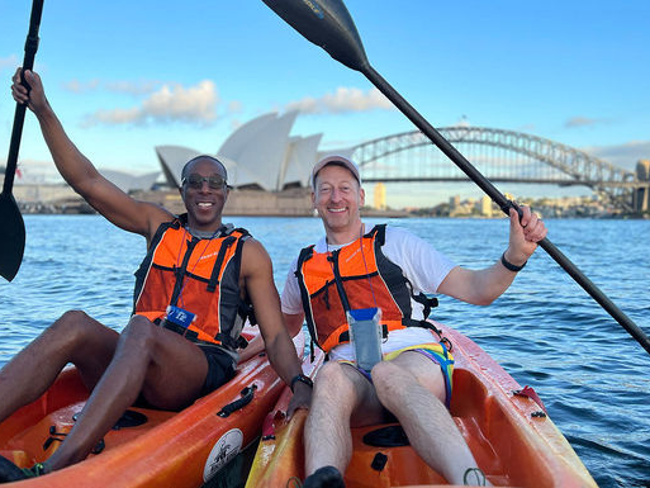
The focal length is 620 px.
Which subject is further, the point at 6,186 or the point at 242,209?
the point at 242,209

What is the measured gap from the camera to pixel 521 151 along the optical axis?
80953mm

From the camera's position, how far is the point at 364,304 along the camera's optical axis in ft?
9.66

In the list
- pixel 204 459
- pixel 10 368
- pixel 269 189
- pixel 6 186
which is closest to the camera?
pixel 10 368

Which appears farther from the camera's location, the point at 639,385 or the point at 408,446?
the point at 639,385

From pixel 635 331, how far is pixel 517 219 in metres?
1.23

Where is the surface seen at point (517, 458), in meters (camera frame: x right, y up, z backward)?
(0.74, -0.83, -2.46)

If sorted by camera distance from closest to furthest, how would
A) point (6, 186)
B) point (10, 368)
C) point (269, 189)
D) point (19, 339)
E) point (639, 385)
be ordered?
point (10, 368), point (6, 186), point (639, 385), point (19, 339), point (269, 189)

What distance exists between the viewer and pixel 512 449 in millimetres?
2549

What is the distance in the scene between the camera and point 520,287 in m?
11.5

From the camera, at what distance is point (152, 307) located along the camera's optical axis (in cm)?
302

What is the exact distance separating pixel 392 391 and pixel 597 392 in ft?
10.2

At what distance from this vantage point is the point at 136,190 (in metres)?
59.7

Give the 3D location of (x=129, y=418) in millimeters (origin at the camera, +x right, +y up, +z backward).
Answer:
(-934, -837, -2934)

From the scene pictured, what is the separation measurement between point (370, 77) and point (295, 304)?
131 cm

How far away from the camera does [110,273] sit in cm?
1341

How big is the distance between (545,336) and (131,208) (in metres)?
5.23

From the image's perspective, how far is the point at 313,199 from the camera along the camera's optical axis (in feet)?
10.1

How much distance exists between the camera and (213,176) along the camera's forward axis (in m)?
3.12

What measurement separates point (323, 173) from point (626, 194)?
282ft

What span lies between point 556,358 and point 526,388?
3.21 m

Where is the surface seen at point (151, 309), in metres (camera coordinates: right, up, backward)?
(-0.85, -0.32, -3.02)

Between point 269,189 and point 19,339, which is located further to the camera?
point 269,189
